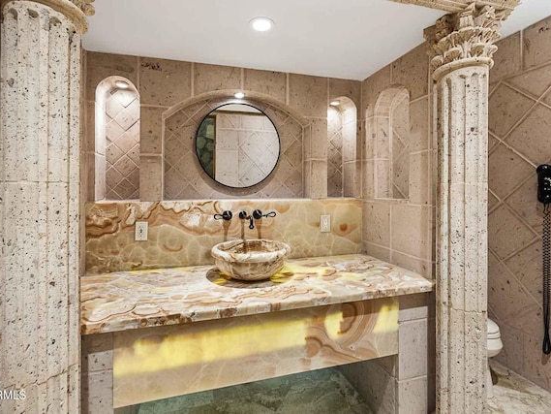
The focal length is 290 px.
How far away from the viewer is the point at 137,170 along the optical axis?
2.04 metres

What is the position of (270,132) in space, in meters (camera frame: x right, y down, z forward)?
(-0.04, -0.56, 2.23)

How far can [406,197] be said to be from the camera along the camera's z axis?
6.86 feet

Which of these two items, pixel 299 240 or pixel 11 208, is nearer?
pixel 11 208

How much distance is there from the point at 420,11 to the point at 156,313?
183cm

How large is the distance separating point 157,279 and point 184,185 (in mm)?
716

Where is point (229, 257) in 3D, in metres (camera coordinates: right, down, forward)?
(-0.23, 0.26, 1.49)

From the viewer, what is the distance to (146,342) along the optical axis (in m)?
1.21

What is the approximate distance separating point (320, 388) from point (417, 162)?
166 centimetres

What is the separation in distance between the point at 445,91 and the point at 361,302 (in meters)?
1.10

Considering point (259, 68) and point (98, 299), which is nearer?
point (98, 299)

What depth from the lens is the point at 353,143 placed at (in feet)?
7.61

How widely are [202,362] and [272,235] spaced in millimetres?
981

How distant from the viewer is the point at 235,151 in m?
2.17

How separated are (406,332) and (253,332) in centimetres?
86

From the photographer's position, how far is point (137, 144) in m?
2.03

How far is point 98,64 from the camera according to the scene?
5.72 ft

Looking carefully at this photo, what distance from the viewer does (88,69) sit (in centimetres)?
173

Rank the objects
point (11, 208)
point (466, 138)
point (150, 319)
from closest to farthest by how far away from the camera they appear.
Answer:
1. point (11, 208)
2. point (150, 319)
3. point (466, 138)

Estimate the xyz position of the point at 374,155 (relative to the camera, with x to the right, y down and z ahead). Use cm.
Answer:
(72, -37, 217)

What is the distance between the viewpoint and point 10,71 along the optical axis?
84 cm

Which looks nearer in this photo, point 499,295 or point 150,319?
point 150,319

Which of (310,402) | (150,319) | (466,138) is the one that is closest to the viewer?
(150,319)
